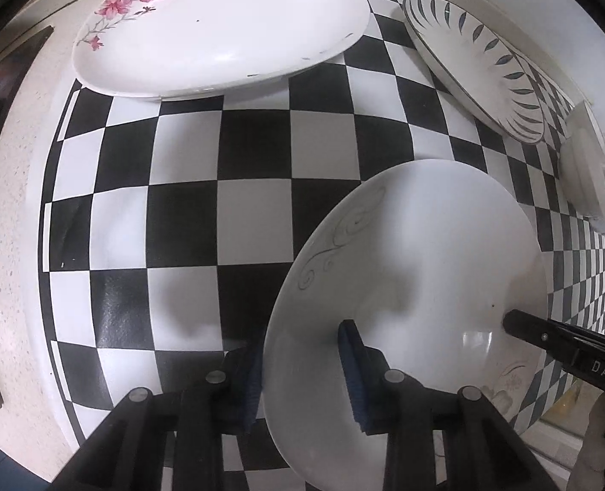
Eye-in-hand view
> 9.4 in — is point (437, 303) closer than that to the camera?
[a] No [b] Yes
b
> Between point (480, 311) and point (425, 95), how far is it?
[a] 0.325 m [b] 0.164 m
b
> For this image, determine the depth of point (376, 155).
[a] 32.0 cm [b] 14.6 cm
b
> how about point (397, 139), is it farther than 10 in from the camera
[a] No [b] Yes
a
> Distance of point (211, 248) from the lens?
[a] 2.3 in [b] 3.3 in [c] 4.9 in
c
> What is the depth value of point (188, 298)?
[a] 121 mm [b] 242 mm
a
